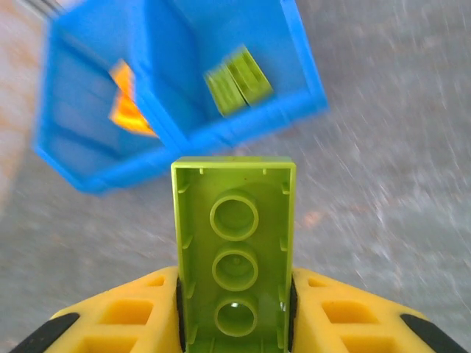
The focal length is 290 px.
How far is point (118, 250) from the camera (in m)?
0.370
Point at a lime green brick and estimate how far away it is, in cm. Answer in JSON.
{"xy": [226, 95], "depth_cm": 34.2}
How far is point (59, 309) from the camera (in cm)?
38.5
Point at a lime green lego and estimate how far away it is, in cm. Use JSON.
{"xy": [234, 201], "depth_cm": 8.2}
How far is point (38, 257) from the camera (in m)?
0.432
